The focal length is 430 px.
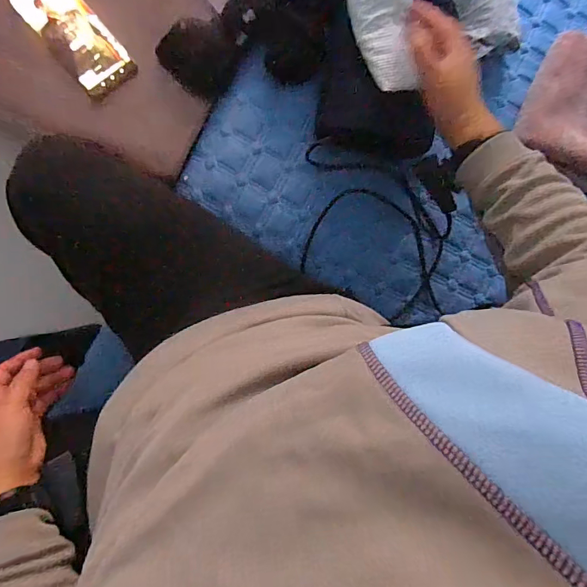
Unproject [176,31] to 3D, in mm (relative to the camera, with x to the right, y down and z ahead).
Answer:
(-152, -340, 525)

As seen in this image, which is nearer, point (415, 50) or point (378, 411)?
point (378, 411)

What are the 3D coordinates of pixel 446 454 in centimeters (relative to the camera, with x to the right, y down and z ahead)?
(5.9, 6.2, 17.4)

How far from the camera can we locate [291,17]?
528 millimetres

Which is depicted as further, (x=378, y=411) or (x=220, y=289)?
(x=220, y=289)

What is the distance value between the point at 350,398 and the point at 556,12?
0.75 m

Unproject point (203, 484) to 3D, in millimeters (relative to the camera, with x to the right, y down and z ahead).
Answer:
(-48, 101, 238)

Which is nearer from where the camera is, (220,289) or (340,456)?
(340,456)

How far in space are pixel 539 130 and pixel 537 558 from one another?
1.933ft

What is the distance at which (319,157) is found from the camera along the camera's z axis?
561 millimetres

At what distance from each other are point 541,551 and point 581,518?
0.02m

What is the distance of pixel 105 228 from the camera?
0.54m

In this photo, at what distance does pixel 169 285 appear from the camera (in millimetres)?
560

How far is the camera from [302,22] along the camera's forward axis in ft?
1.74

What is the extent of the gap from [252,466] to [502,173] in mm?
361

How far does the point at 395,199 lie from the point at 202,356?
361mm

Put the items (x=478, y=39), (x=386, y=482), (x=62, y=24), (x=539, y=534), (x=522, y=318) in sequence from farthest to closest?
(x=478, y=39) > (x=62, y=24) > (x=522, y=318) > (x=386, y=482) > (x=539, y=534)

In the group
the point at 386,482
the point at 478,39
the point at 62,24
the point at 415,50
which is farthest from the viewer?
the point at 478,39

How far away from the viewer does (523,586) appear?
14.7 cm

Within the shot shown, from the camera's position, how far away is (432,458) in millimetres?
175

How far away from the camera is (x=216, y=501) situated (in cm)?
22.8

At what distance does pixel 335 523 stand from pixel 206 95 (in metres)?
0.54

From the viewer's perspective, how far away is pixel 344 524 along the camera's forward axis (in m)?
0.18
